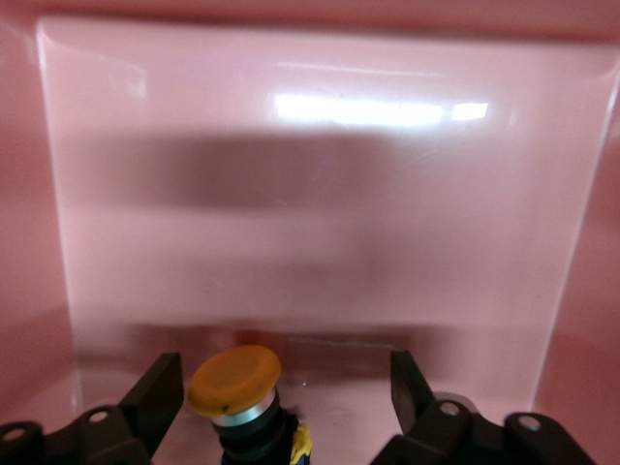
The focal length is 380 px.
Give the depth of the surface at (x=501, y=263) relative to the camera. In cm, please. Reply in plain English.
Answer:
Roughly 15.0 centimetres from the viewpoint.
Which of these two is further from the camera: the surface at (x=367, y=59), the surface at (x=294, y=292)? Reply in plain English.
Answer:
Farther: the surface at (x=294, y=292)
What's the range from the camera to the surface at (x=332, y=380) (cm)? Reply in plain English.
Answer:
Roughly 16.8 centimetres from the viewpoint.
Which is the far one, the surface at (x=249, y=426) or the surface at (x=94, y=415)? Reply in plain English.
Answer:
The surface at (x=249, y=426), it's more distant.
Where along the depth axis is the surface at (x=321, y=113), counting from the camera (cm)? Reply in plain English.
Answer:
It's about 14.0 centimetres away.
